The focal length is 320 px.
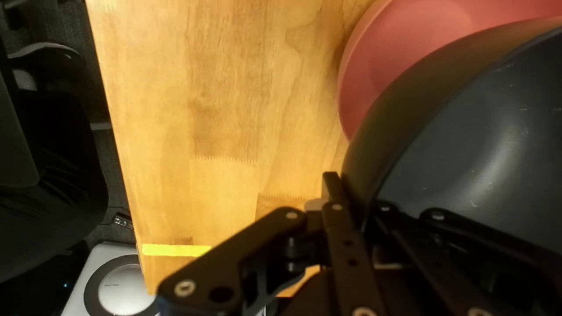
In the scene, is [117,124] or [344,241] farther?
[117,124]

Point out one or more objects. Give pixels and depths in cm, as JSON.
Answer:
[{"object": "black bowl", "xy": [483, 154], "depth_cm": 19.0}, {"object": "peach bowl", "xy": [373, 79], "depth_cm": 29.4}]

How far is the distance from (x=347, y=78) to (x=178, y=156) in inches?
7.64

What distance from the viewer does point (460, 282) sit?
79 mm

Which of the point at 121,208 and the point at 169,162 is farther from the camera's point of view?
the point at 121,208

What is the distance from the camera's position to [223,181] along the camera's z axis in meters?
0.374

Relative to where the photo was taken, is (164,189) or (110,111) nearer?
(110,111)

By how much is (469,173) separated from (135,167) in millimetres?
316

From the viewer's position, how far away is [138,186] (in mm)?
369

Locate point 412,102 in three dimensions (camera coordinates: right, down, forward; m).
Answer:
(0.047, -0.021, 0.117)

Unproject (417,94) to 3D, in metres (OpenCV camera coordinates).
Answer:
(0.049, -0.024, 0.116)

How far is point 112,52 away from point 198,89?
0.251 ft

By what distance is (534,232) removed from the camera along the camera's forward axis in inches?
7.59

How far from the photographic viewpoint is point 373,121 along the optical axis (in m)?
0.135

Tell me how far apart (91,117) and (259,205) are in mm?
930

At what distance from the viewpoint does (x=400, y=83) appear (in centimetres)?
13.3

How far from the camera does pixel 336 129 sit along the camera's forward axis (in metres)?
0.339

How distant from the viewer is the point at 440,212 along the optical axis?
0.399 ft
